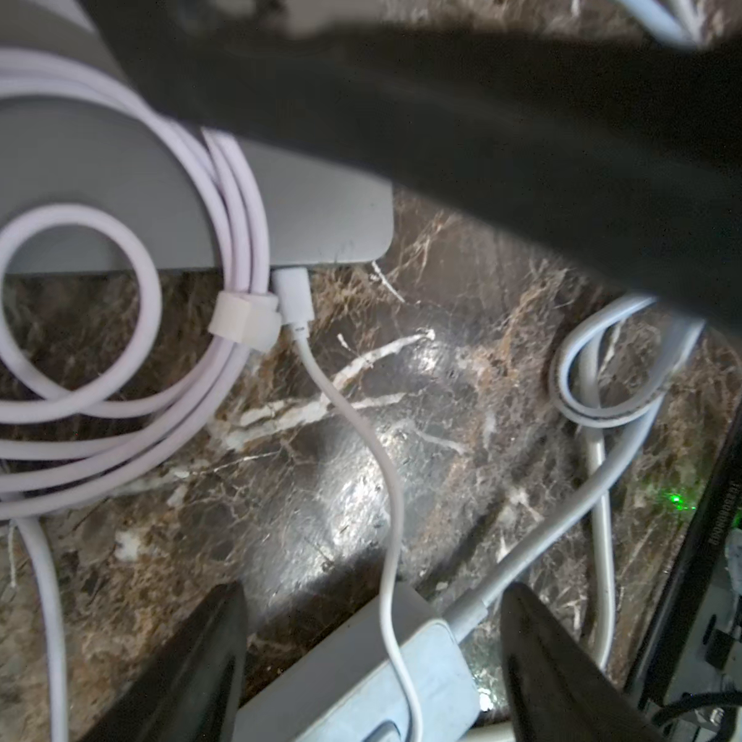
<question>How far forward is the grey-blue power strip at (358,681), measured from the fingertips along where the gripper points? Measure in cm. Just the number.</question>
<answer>0.9</answer>
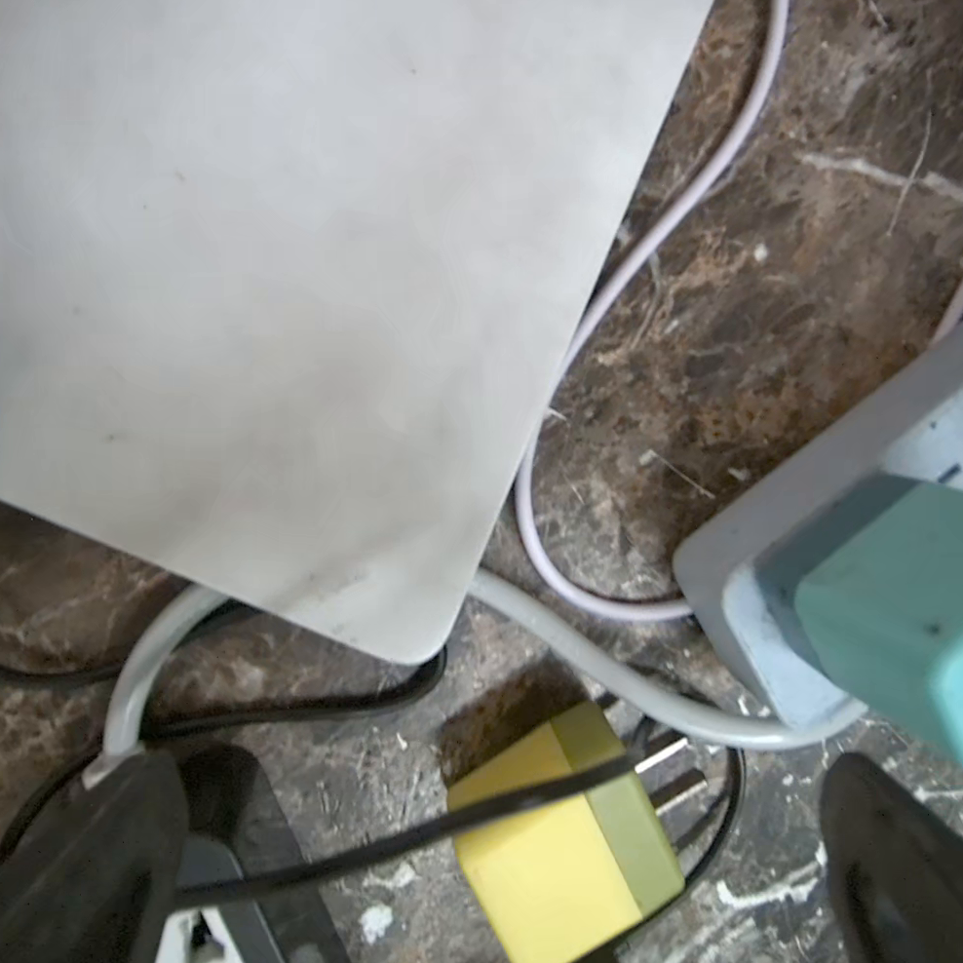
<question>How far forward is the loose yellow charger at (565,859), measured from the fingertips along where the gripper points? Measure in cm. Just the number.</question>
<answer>2.8</answer>
